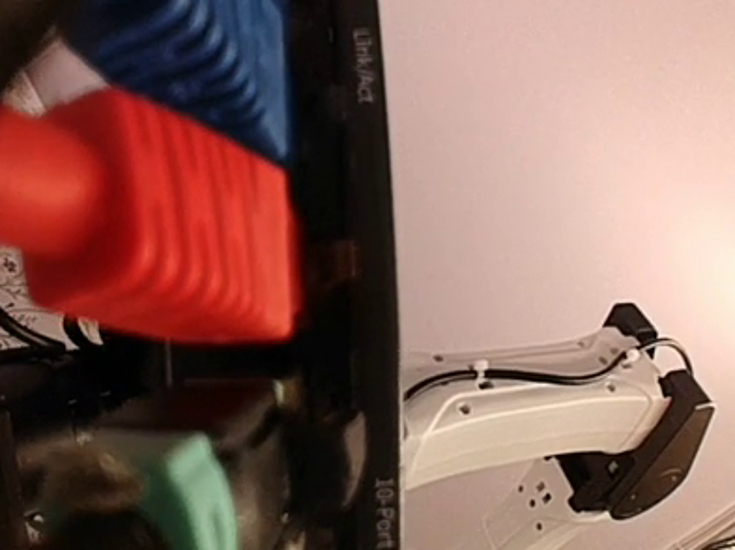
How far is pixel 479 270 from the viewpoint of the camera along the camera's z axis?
0.735 meters

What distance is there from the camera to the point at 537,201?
28.56 inches

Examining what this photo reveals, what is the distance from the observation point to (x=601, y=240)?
728 mm

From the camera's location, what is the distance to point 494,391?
0.993ft

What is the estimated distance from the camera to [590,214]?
72.6cm

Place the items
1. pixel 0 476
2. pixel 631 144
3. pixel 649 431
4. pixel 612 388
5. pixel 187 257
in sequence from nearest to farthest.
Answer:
pixel 187 257, pixel 0 476, pixel 612 388, pixel 649 431, pixel 631 144

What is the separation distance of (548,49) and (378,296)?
0.721m

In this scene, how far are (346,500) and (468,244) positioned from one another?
0.676 meters

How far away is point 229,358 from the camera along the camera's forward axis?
2.96 inches

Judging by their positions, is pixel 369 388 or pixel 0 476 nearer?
pixel 369 388

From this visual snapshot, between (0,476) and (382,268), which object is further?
(0,476)

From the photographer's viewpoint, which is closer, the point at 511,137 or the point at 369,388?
the point at 369,388

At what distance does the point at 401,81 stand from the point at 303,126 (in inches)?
26.51

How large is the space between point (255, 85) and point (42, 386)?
17.6cm

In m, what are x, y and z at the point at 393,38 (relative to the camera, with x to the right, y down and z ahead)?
(0.034, -0.276, 0.711)

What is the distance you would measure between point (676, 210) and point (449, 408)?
22.38 inches

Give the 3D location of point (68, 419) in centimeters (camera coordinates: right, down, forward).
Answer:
(-10.1, 5.0, 19.7)

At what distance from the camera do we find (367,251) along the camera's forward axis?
0.076 m

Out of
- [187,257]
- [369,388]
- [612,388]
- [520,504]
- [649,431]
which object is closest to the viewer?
[187,257]

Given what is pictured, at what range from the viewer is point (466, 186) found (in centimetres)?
72.6

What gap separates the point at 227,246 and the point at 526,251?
2.303ft

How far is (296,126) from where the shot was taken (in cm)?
7.5

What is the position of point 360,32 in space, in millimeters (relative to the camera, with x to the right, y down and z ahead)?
(-1, -31, 77)
